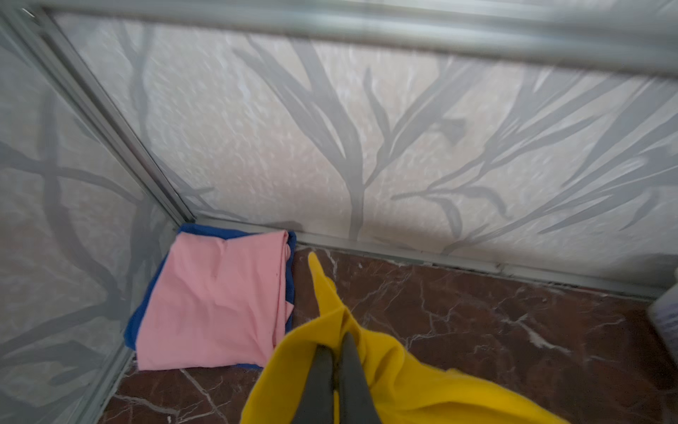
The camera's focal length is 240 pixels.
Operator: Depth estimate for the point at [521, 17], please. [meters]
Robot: 0.213
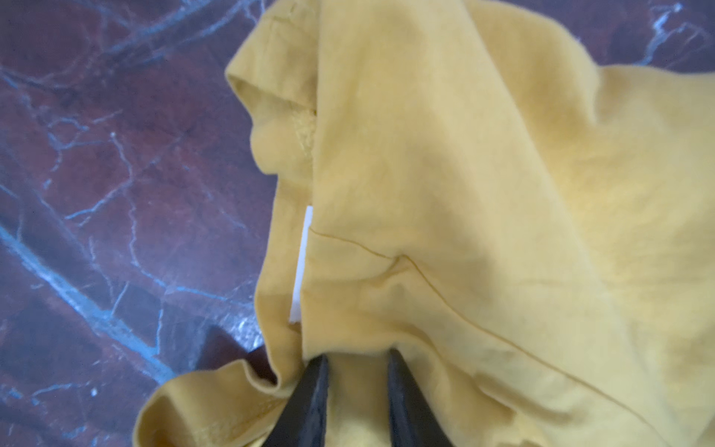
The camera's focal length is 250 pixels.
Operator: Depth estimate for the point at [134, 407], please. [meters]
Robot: 0.099
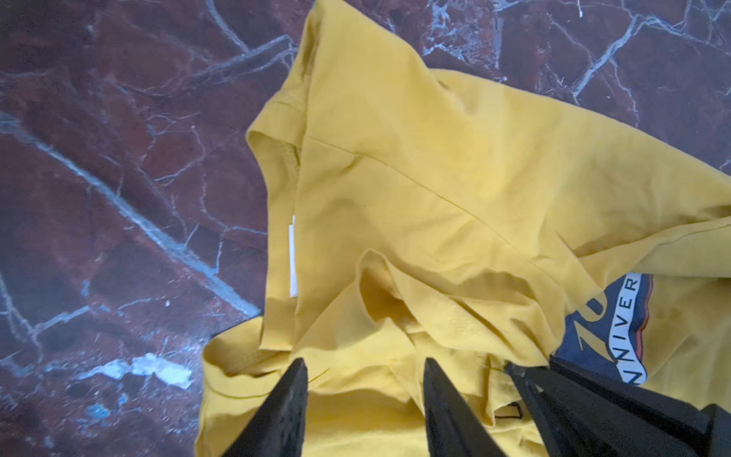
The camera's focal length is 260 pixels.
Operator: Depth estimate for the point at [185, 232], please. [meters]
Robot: 0.144
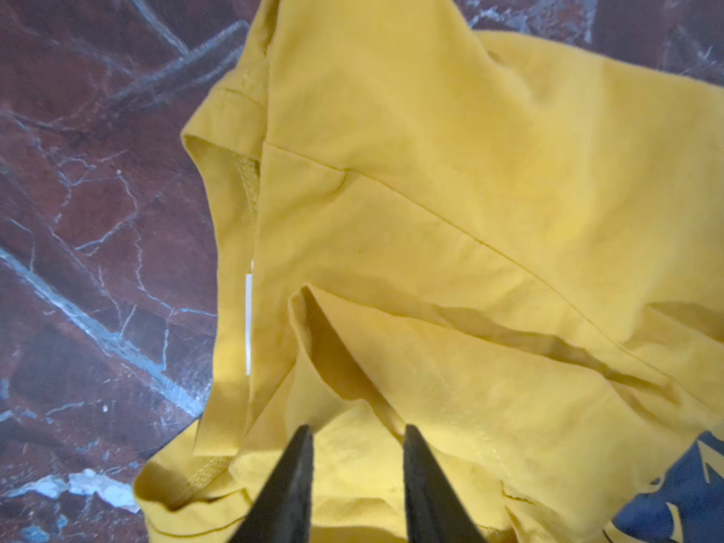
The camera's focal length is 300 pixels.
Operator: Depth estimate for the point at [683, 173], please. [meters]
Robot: 0.123
